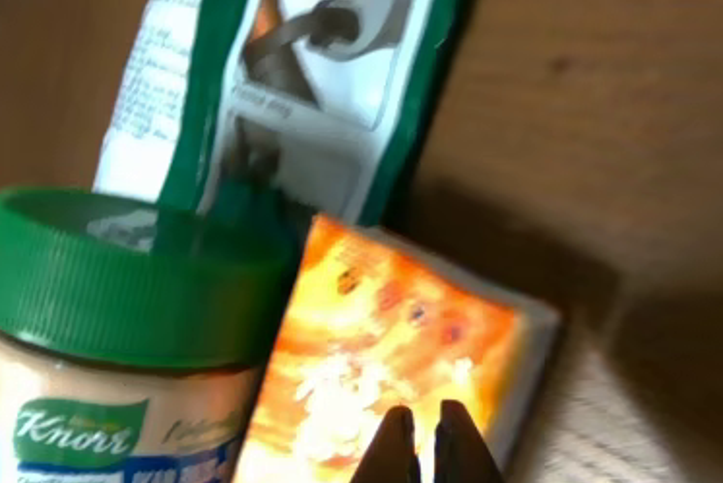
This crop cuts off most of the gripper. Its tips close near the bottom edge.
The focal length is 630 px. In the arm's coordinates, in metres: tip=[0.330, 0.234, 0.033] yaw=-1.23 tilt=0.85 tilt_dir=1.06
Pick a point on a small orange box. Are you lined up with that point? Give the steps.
Small orange box: pixel (384, 377)
Spot straight below the gripper: (540, 430)
Offset right in the image ≈ -0.017 m
Offset up in the image ≈ 0.011 m
Image right, in the arm's axes = (cos(yaw), sin(yaw)) = (cos(-1.23), sin(-1.23)) = (0.334, -0.942)
Image up, in the arm's axes = (-sin(yaw), cos(yaw)) = (0.942, 0.334)
Move = offset right × image right + offset up × image up = -0.017 × (0.334, -0.942) + 0.011 × (0.942, 0.334) = (0.005, 0.020) m
New position = tip + move = (0.330, 0.234) + (0.005, 0.020) = (0.335, 0.254) m
Distance to move = √(0.005² + 0.020²) = 0.021 m
Lined up (within 0.02 m)? 0.021 ≥ 0.02, so no
